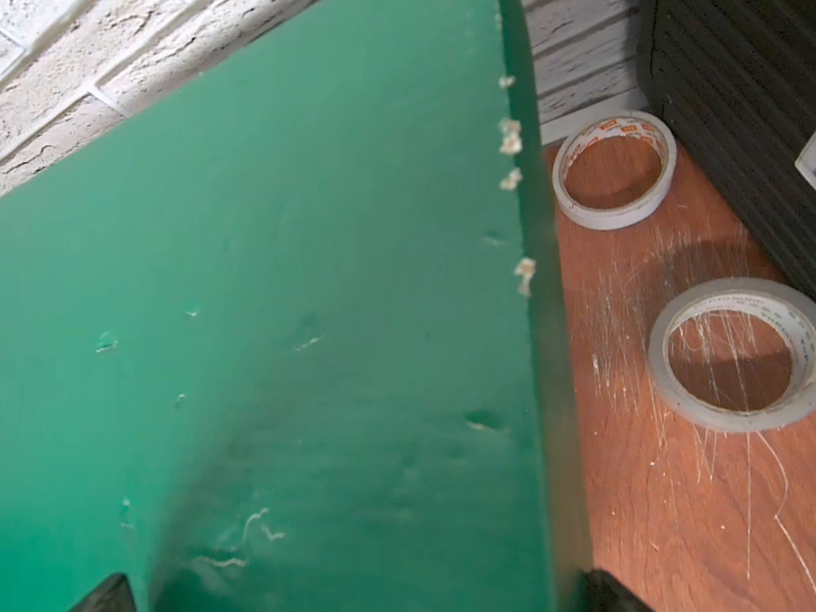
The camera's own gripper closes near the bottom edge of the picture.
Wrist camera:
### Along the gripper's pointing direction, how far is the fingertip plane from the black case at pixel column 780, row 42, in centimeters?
18.2 cm.

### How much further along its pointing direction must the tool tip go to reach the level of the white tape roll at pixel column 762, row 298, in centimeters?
21.7 cm.

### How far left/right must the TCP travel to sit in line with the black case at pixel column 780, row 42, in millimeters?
Right 192 mm.

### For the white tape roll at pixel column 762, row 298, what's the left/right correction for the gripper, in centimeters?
Right 26.3 cm.

